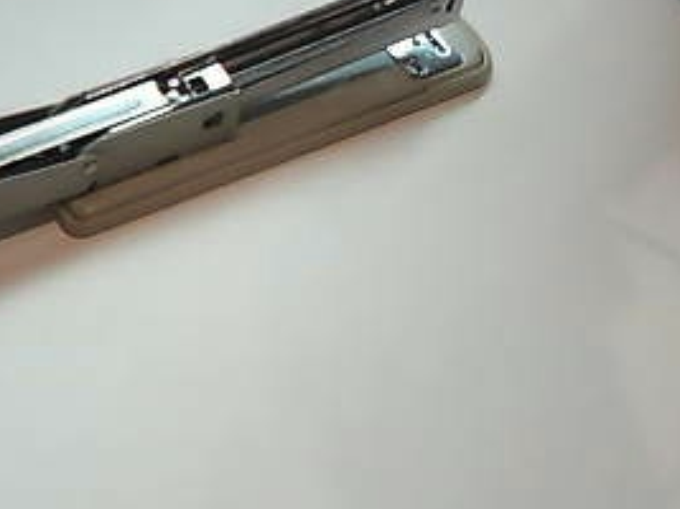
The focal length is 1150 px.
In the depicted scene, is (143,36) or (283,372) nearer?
(283,372)

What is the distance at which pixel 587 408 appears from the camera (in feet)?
1.079

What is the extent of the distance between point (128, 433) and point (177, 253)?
0.194 ft

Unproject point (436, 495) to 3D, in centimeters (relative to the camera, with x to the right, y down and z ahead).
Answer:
(2.5, 6.3, 30.5)

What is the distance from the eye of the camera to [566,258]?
0.359 m

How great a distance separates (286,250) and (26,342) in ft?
0.264

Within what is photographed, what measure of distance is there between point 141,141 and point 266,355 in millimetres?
70

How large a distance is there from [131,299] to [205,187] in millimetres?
45

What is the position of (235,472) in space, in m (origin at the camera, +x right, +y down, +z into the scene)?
(-0.027, 0.056, 0.297)

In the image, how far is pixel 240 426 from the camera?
1.000 feet

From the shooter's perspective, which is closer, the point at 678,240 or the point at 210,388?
the point at 210,388

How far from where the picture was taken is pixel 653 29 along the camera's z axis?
16.80 inches

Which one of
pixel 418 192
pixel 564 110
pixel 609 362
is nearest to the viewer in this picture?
pixel 609 362

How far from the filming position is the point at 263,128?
352 millimetres

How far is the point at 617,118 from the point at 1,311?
214 millimetres

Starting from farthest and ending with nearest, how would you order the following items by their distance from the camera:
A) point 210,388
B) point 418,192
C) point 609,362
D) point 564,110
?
point 564,110 → point 418,192 → point 609,362 → point 210,388

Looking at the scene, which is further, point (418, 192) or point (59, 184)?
point (418, 192)

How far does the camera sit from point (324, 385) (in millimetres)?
317

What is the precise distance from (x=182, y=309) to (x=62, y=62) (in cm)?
10.0

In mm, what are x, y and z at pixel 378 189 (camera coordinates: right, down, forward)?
(12, -20, 360)

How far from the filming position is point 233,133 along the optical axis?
346mm

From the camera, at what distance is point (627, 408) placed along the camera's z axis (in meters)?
0.331

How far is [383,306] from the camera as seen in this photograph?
0.336 metres
